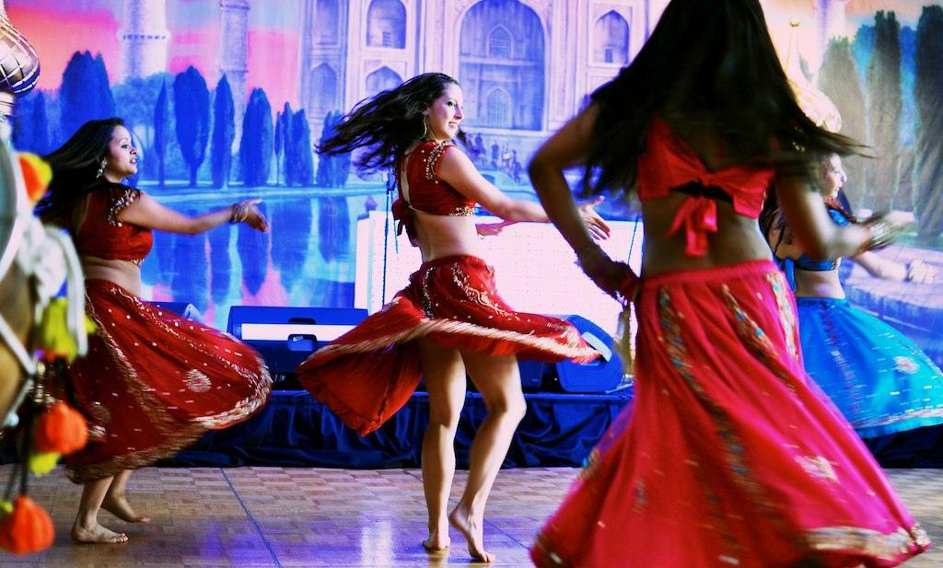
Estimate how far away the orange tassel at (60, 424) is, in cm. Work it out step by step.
Edges: (32, 432), (89, 432)
Real size ≈ 7.2 cm
Apparent size = 89 − 32 = 57 px
Focal length ≈ 1130 px
Distance from the camera = focal length × real size ÷ apparent size = 1130 × 7.2 ÷ 57 = 142.7 cm
